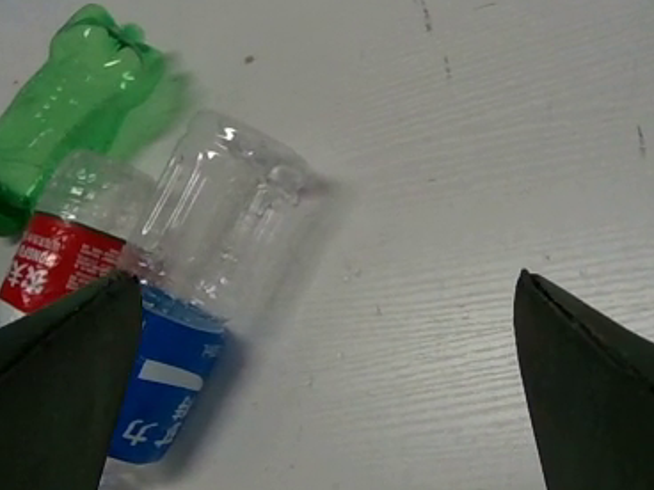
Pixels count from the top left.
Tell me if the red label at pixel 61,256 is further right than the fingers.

nope

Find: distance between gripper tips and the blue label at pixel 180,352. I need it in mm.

Close to 187 millimeters.

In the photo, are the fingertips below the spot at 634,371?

Nope.

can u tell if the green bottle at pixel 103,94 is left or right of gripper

Confirmed: left.

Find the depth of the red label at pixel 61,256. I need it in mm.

About 347 millimeters.

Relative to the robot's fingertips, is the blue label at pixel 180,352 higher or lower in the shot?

In the shot, the blue label at pixel 180,352 appears lower than the robot's fingertips.

